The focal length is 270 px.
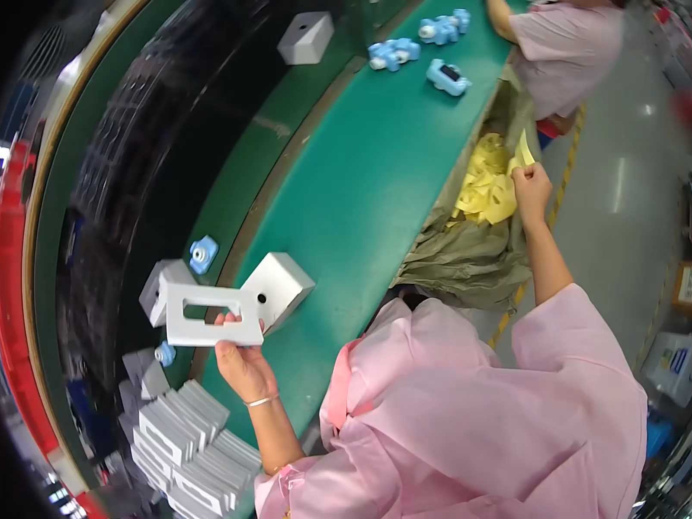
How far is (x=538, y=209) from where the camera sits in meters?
0.345

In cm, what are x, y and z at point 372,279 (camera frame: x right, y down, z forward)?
(5.2, 3.8, 51.1)

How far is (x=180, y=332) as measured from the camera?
0.916ft

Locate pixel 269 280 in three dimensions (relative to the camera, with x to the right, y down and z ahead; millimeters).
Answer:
(-136, 37, 461)

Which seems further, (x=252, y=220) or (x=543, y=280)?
(x=252, y=220)

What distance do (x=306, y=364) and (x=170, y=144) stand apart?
2.442ft

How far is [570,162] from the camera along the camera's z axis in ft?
3.501

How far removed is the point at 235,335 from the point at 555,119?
1.188 metres

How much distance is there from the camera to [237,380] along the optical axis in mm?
315

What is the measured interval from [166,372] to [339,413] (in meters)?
0.610

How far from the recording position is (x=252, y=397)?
0.317 meters

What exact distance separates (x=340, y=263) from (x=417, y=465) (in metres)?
0.403

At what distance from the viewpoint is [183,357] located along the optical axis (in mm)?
608

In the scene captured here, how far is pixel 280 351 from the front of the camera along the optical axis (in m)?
0.569

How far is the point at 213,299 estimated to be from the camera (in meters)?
0.353

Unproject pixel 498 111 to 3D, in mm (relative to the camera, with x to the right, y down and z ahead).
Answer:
(507, -520, 699)

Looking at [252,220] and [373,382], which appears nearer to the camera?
[373,382]

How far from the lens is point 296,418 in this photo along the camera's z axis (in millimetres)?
561

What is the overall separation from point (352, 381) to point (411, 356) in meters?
0.090

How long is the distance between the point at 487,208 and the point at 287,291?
2.039ft
